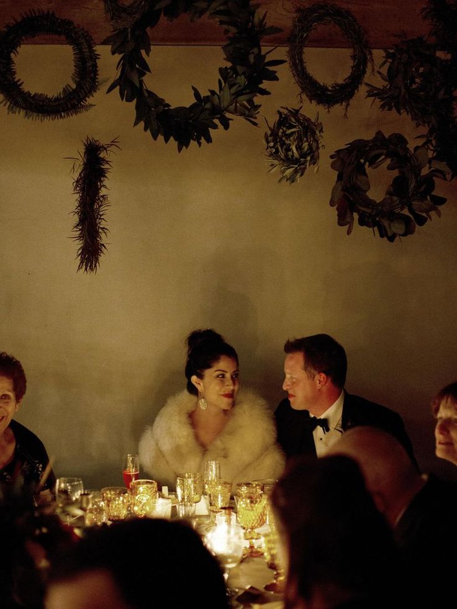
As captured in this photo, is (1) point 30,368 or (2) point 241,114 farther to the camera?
(1) point 30,368

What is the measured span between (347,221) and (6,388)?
1.66 metres

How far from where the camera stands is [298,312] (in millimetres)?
3850

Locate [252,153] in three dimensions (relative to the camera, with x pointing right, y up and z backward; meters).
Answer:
(0.14, 0.88, -3.82)

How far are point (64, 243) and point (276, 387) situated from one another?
1.50m

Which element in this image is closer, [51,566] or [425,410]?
[51,566]

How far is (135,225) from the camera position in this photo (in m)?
3.84

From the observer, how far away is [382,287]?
12.6ft

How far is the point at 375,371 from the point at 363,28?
194cm

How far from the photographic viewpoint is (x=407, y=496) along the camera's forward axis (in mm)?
1489

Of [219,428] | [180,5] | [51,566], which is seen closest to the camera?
[51,566]

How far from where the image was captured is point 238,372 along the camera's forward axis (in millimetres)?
3633

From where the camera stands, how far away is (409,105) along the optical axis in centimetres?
291

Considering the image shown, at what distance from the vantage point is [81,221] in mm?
3455

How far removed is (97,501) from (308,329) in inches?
74.8

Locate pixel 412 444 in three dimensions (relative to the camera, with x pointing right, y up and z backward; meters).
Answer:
(1.09, -0.83, -3.88)

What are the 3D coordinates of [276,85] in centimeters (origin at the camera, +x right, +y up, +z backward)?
(28, 127, -382)

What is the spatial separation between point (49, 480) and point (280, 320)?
1.59 metres

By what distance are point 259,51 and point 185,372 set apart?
1.74m

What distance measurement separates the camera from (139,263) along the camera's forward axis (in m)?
3.85

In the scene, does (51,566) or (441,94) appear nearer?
(51,566)

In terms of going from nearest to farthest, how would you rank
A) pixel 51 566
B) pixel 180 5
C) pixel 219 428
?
pixel 51 566 < pixel 180 5 < pixel 219 428

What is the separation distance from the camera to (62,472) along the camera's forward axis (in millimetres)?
3904
